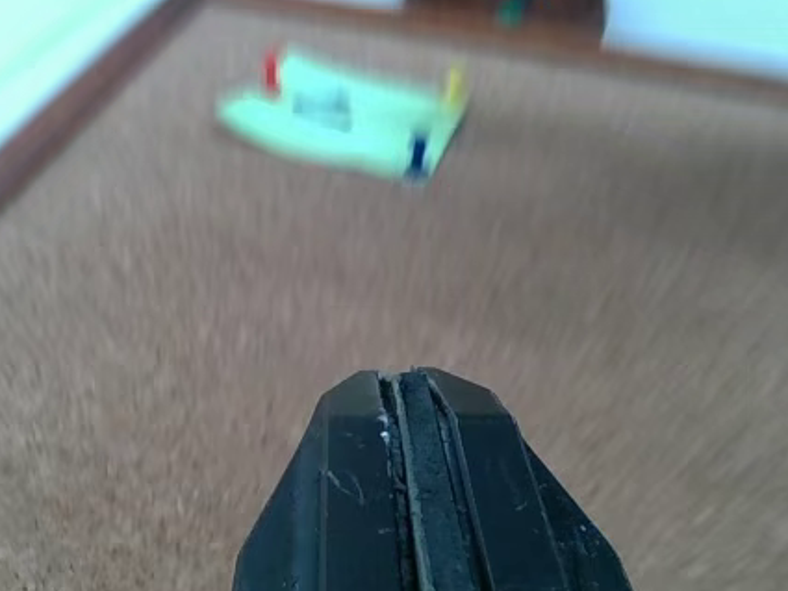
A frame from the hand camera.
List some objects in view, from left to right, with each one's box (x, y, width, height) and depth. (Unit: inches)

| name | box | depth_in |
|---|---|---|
| green paper note | [217, 52, 248, 126] | 9.9 |
| blue push pin | [408, 132, 20, 46] | 9.4 |
| yellow push pin | [443, 67, 22, 39] | 10.4 |

